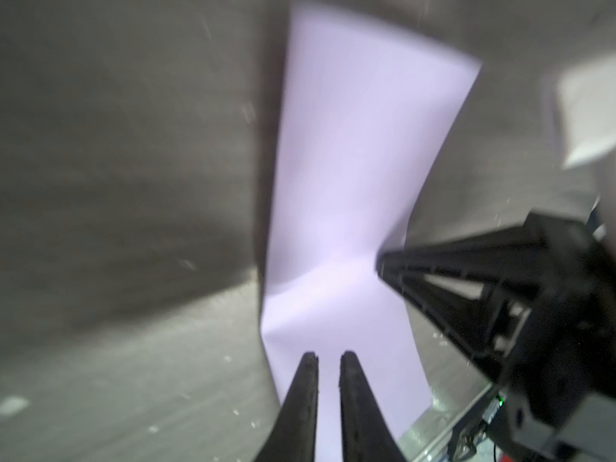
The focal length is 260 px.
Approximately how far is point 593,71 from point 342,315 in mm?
142

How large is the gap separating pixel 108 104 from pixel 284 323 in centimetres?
10.6

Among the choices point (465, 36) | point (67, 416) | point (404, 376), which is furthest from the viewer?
point (404, 376)

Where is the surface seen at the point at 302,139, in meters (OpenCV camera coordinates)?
(-0.002, -0.035, 0.105)

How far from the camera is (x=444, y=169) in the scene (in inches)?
6.28

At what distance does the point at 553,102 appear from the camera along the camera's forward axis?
80mm

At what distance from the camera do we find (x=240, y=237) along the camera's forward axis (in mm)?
107

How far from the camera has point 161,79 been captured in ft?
0.254

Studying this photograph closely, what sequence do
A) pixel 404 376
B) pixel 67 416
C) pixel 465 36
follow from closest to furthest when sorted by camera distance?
pixel 67 416 → pixel 465 36 → pixel 404 376

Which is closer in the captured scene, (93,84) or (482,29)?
(93,84)

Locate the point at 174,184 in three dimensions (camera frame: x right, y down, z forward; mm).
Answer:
(-44, -15, 89)

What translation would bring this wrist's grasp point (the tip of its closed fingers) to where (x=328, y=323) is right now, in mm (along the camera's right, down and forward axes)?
(6, 3, 55)

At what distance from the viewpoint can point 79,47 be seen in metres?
0.068

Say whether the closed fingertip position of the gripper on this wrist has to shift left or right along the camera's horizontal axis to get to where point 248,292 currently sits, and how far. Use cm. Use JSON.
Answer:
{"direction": "left", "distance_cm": 3.2}

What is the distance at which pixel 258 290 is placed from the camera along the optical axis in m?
0.119

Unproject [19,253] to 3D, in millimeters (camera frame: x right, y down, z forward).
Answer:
(-78, 6, 76)

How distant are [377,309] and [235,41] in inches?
6.12

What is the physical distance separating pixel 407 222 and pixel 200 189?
4.72 inches

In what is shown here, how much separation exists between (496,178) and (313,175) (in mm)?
179

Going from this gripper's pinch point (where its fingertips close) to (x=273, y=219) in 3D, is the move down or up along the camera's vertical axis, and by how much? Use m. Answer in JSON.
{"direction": "up", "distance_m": 0.052}

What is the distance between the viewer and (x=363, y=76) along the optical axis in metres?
0.107

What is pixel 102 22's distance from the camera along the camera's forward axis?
0.068 m

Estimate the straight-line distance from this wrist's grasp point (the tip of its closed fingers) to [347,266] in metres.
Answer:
0.058

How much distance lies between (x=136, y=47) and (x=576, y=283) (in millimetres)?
164

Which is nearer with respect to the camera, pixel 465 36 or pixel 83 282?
pixel 83 282

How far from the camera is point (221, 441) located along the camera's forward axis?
0.453 ft

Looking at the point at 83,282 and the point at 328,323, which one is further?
the point at 328,323
